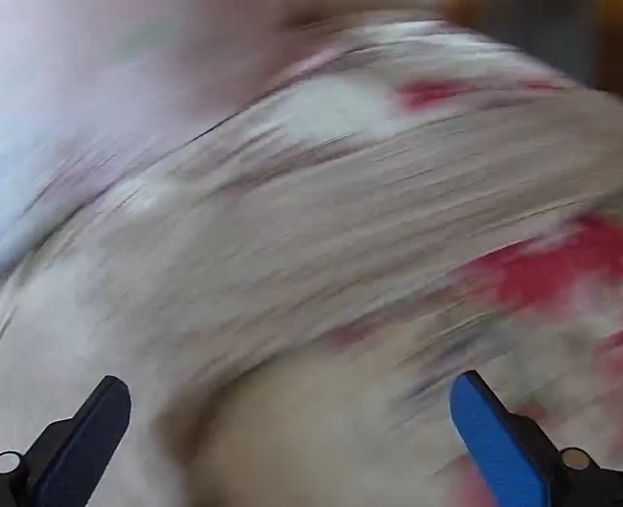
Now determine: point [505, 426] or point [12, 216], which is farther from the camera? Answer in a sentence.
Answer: Out of point [505, 426] and point [12, 216], the one further from the camera is point [12, 216].
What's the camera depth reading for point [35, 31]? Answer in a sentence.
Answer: Along the camera's viewing axis, point [35, 31] is 7.3 inches out.
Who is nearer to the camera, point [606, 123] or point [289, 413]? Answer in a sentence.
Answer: Point [606, 123] and point [289, 413] differ in depth, and the closer of them is point [289, 413].
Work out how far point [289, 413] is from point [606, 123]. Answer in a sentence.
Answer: distance from point [289, 413] to point [606, 123] is roughly 10.6 inches
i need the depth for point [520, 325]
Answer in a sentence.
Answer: Measured from the camera, point [520, 325] is 6.0 inches away.
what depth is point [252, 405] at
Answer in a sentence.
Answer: From the viewpoint of this photo, point [252, 405] is 6.6 inches away.
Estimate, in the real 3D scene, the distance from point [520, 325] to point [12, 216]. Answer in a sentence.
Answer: The straight-line distance between point [520, 325] and point [12, 216] is 14.2 inches.
